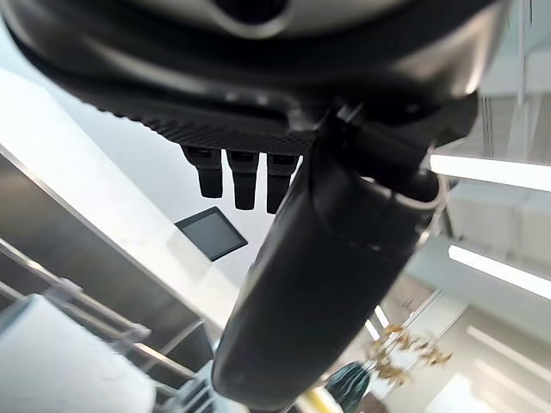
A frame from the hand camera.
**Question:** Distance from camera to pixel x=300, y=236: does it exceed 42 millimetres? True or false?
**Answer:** True.

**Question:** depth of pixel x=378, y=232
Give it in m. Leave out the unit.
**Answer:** 0.056

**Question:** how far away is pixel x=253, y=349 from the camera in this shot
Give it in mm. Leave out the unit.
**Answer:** 79

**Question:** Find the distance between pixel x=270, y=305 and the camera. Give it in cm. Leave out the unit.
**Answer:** 7.0

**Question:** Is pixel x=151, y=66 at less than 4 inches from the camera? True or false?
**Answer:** True.

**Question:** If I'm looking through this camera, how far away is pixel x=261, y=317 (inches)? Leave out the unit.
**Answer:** 2.9

